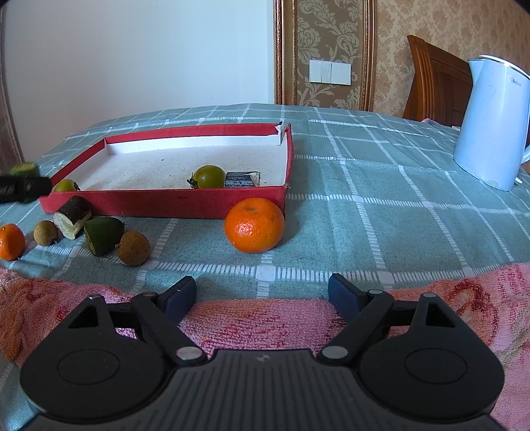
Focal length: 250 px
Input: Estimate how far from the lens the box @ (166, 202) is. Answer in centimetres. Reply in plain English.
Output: The box @ (166, 202) has a depth from the camera of 21.1cm.
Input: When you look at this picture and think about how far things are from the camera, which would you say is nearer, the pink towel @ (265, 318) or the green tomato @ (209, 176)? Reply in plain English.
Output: Of the pink towel @ (265, 318) and the green tomato @ (209, 176), nearest the camera position is the pink towel.
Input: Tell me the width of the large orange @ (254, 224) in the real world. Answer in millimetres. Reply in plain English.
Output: Width-wise, the large orange @ (254, 224) comes in at 45mm.
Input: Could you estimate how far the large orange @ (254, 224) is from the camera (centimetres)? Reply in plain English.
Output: The camera is separated from the large orange @ (254, 224) by 17.3cm.
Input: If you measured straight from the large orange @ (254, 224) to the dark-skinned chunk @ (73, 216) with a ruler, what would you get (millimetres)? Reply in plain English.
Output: Between the large orange @ (254, 224) and the dark-skinned chunk @ (73, 216), the distance is 184mm.
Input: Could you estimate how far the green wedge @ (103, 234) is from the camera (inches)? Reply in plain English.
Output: The z-distance from the camera to the green wedge @ (103, 234) is 7.0in.
